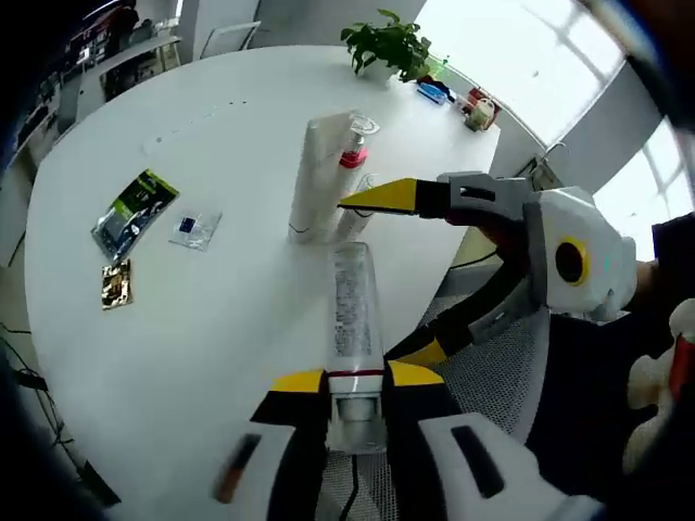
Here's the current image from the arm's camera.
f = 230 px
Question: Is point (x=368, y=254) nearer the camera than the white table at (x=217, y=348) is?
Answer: Yes

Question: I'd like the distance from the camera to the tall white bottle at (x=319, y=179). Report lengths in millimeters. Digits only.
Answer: 210

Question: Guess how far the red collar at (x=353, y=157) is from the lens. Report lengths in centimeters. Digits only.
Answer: 22.7

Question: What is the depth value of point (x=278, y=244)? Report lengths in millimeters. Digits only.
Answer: 298

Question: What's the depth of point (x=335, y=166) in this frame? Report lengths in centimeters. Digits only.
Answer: 21.6

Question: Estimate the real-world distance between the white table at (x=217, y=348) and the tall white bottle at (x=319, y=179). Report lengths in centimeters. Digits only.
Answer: 21.7

